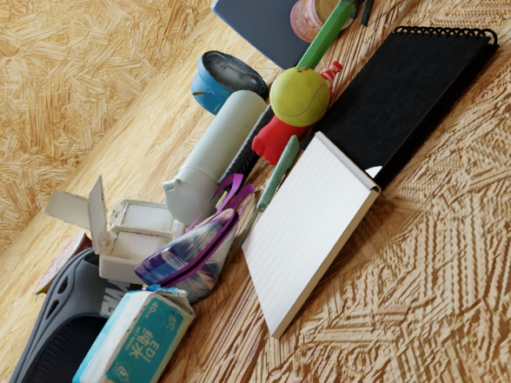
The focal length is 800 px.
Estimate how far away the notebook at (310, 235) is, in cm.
71.0
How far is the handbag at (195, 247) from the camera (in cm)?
89.7
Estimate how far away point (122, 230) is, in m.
0.939
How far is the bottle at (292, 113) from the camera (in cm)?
92.8
